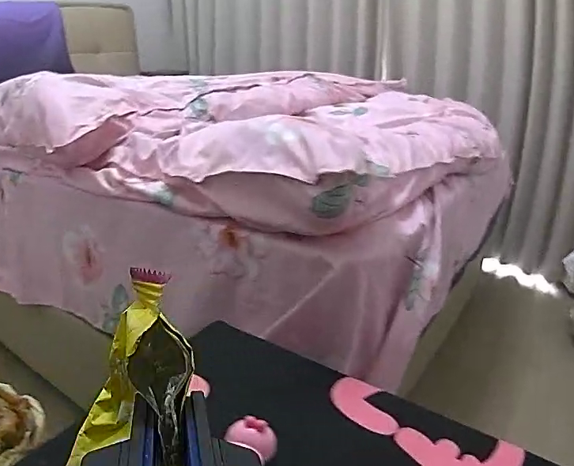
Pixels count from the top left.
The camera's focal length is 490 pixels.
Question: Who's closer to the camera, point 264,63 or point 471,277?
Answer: Should be point 471,277.

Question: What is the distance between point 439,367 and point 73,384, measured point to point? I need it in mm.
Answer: They're about 1016 mm apart.

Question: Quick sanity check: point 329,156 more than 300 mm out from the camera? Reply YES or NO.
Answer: YES

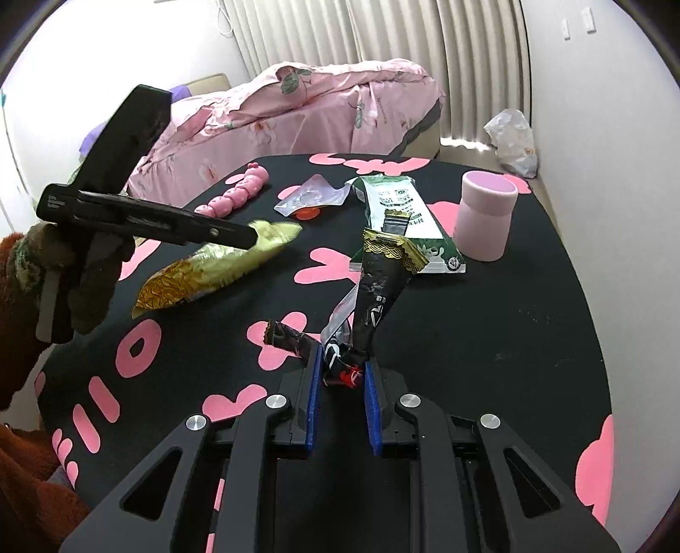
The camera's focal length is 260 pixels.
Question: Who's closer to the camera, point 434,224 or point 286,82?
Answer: Should be point 434,224.

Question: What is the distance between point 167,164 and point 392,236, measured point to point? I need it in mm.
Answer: They're about 1160 mm apart.

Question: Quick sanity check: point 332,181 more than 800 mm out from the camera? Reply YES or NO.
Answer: NO

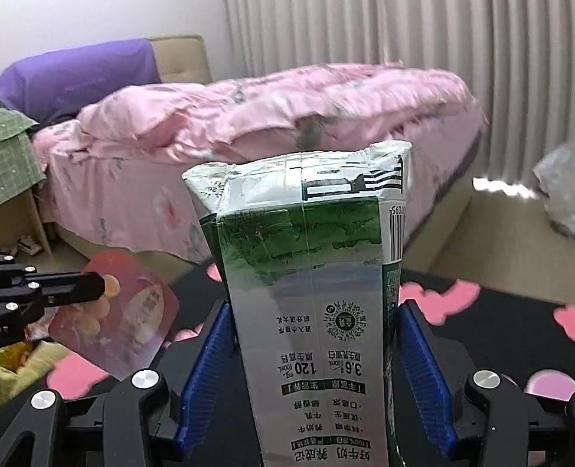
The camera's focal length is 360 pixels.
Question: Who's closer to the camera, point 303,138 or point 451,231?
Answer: Should be point 303,138.

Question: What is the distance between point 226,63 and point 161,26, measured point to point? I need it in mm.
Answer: They're about 713 mm apart.

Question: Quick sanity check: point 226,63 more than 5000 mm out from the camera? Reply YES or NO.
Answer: NO

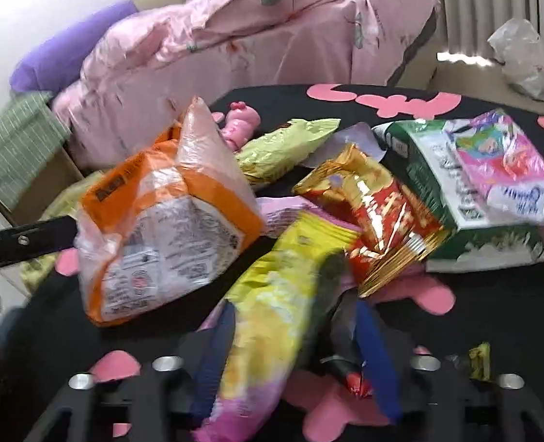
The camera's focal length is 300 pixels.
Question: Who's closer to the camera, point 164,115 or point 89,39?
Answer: Should be point 164,115.

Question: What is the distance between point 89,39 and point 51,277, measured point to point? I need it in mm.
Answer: They're about 2215 mm apart.

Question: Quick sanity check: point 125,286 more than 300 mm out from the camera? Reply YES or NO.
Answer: NO

